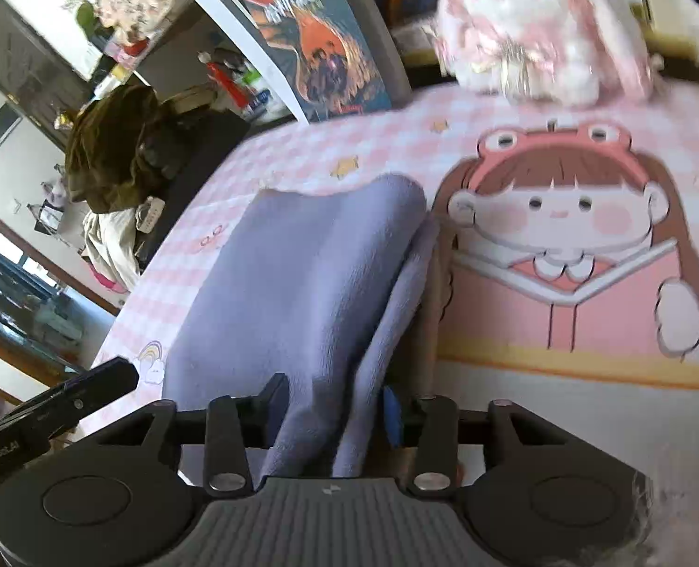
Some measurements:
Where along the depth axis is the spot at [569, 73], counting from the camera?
The depth is 214 mm.
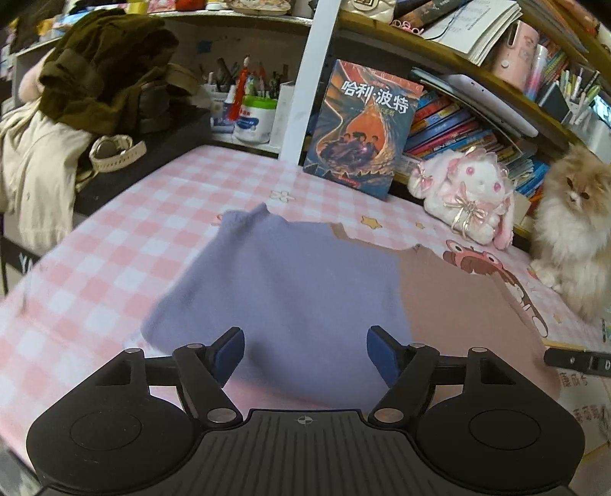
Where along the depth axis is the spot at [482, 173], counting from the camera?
The depth is 436 mm.
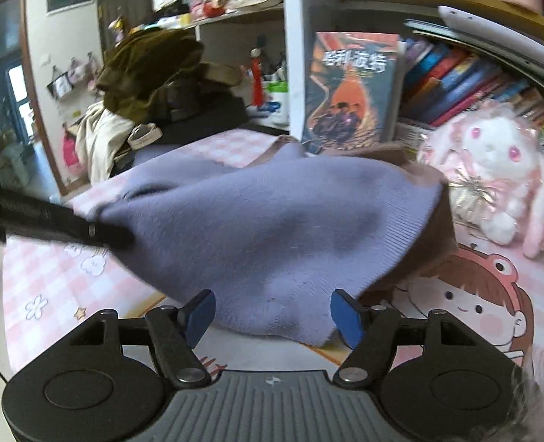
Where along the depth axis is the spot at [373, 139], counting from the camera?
The depth is 387 mm.
